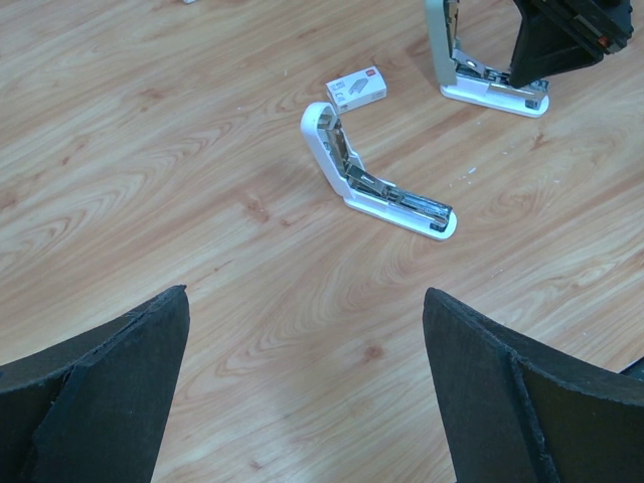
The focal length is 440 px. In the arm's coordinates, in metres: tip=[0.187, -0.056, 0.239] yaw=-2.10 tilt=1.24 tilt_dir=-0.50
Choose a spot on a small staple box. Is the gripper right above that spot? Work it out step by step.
Small staple box: pixel (355, 90)
Going straight down, the gripper lands at: (328, 359)
Offset right in the image ≈ 0.032 m
Offset up in the image ≈ 0.258 m
Image right, in the arm's axes = (cos(yaw), sin(yaw)) = (cos(-2.10), sin(-2.10)) = (-0.505, -0.863)
Image up, in the arm's axes = (-sin(yaw), cos(yaw)) = (0.863, -0.505)
Move = offset right * image right + offset up * image up = 0.032 * (-0.505, -0.863) + 0.258 * (0.863, -0.505) = (0.206, -0.158) m
Goal = tip + move = (0.187, -0.056) + (0.206, -0.158) = (0.393, -0.214) m
Length of the move = sqrt(0.206^2 + (-0.158)^2) = 0.260 m
Lined up (within 0.02 m)? 0.260 >= 0.02, so no
